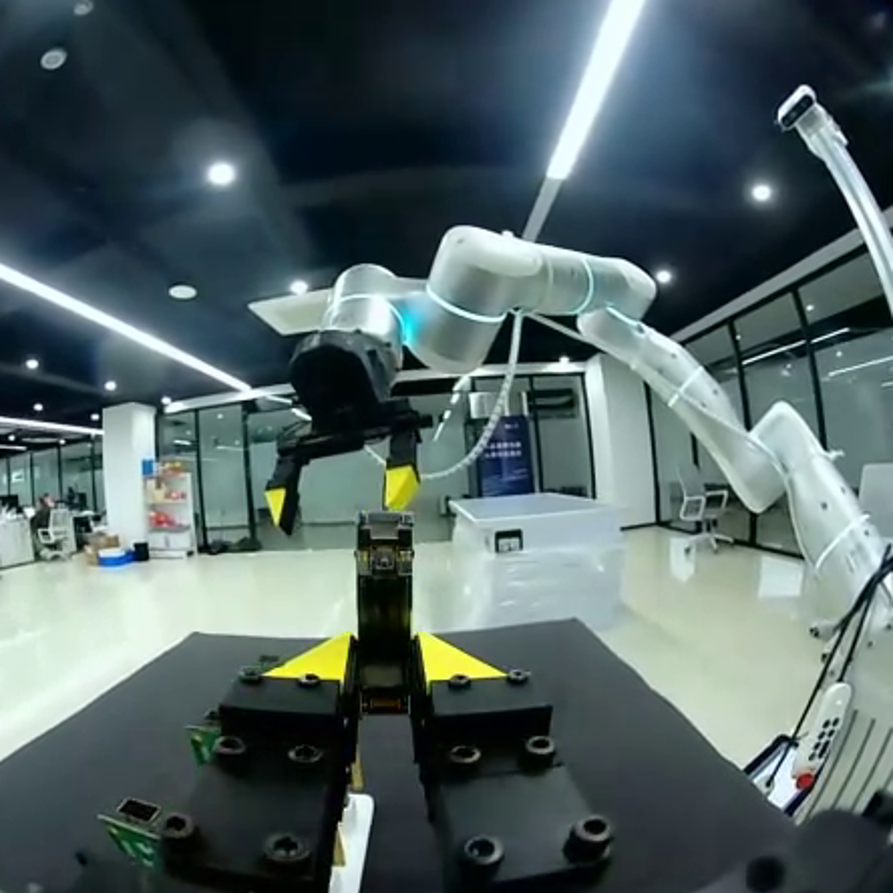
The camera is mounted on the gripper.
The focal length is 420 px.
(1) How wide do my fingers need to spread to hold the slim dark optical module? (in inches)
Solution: About 0.6 inches.
